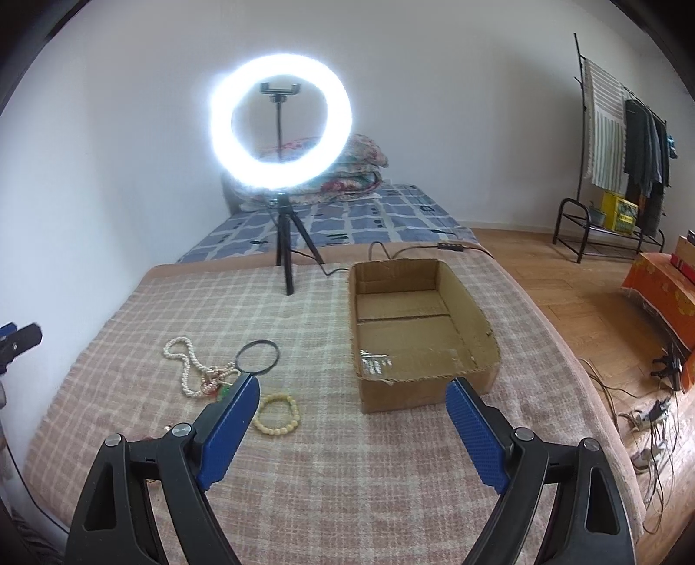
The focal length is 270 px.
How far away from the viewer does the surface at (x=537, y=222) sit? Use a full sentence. The estimated depth of the surface at (x=537, y=222) from the camera is 66.0 in.
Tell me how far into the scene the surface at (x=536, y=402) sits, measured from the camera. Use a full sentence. The range from the camera to the surface at (x=536, y=402) is 10.5 in.
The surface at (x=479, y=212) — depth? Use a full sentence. The estimated depth of the surface at (x=479, y=212) from the camera is 66.4 in.
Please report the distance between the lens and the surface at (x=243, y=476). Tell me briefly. The camera depth at the surface at (x=243, y=476) is 8.8 in.
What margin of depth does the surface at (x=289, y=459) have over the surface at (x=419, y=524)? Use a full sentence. Relative to the surface at (x=419, y=524), the surface at (x=289, y=459) is further back by 2.7 in.
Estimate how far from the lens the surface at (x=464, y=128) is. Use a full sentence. From the viewpoint of this photo, the surface at (x=464, y=128) is 53.4 in away.
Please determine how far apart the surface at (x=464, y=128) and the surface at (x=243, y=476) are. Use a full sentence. distance from the surface at (x=464, y=128) to the surface at (x=243, y=476) is roughly 76.2 in
